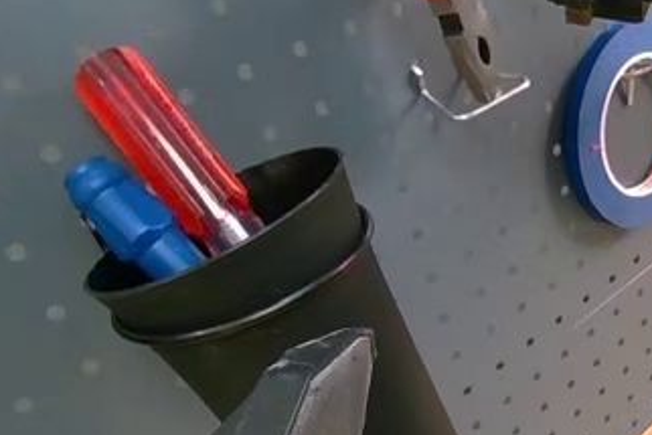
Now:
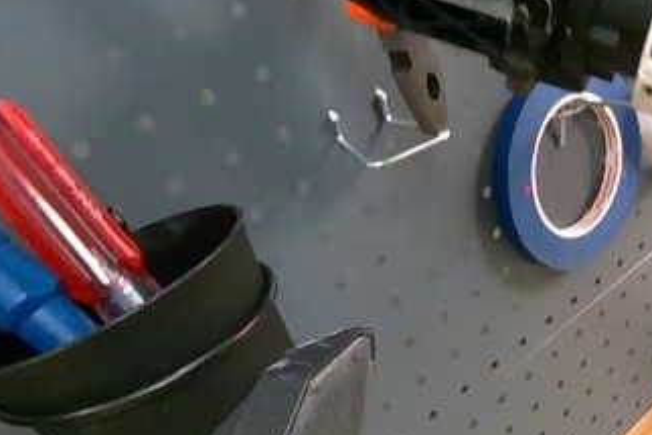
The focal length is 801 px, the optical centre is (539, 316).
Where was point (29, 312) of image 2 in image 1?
[149, 243]
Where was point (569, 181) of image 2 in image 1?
[636, 140]
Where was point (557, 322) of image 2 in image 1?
[620, 281]
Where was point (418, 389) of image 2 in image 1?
[486, 339]
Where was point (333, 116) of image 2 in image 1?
[416, 70]
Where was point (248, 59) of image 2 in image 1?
[338, 14]
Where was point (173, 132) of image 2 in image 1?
[269, 82]
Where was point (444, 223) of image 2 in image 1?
[515, 179]
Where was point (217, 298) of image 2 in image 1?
[323, 229]
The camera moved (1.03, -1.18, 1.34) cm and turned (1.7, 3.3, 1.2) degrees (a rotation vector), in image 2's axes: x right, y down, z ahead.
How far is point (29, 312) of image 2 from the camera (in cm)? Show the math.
Match in image 1: (149, 243)
Lens distortion: small
Corrected for the turn = (149, 243) rotated by (-1.7, -3.3, -1.2) degrees = (90, 274)
Disparity in x = 90 - 29 = 61 px
Pixels from centre = 90 - 539 = -449 px
Depth = (focal length * move right - pixels from centre * move ahead) / disparity = (801 * 1.03 - (-449) * 1.34) / 61 = (825.03 - (-601.66)) / 61 = 1426.69 / 61 = 23.4 cm
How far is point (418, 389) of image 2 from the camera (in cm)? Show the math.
Match in image 1: (486, 339)
Lens distortion: small
Corrected for the turn = (486, 339) rotated by (-1.7, -3.3, -1.2) degrees = (440, 365)
Disparity in y = 365 - 389 = -24 px
Pixels from centre = 365 - 316 = 49 px
Depth = (focal length * move down - pixels from centre * move ahead) / disparity = (801 * (-1.18) - 49 * 1.34) / (-24) = (-945.18 - 65.66) / (-24) = -1010.84 / (-24) = 42.1 cm
